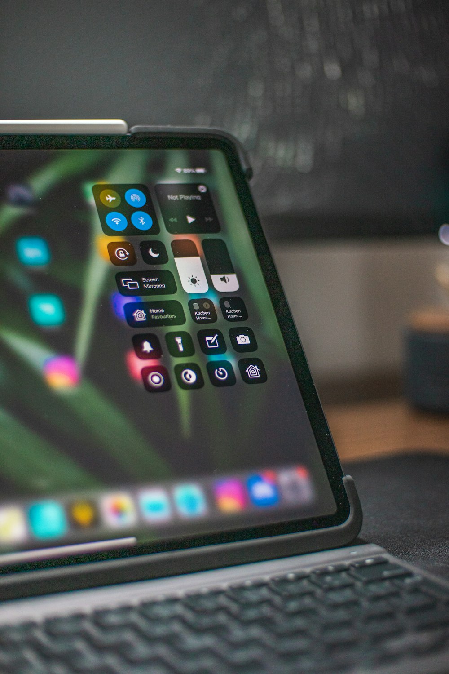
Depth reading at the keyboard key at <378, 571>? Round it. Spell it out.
Forty-two centimetres.

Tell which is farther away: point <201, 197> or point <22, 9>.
Point <22, 9>.

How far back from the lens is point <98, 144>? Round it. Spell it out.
Fifty centimetres.

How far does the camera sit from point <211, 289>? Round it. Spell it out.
Forty-nine centimetres.

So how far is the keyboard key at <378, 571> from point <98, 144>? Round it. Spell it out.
Twenty-five centimetres.

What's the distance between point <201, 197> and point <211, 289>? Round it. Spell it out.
Five centimetres.

